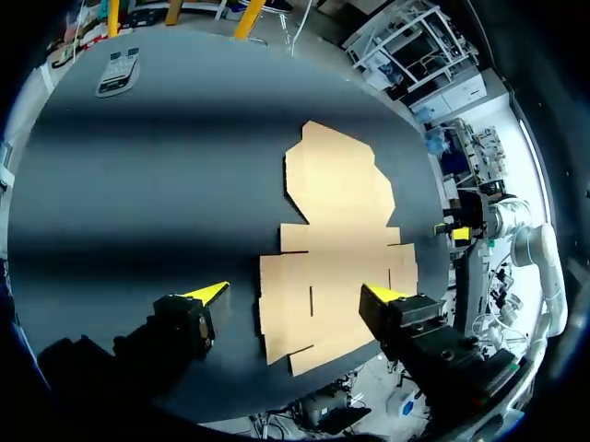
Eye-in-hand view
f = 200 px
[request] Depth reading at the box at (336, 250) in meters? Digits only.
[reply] 0.287
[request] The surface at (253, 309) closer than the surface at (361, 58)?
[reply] yes
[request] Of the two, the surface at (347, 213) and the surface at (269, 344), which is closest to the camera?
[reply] surface at (269, 344)
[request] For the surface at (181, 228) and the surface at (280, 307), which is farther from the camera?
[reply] surface at (280, 307)
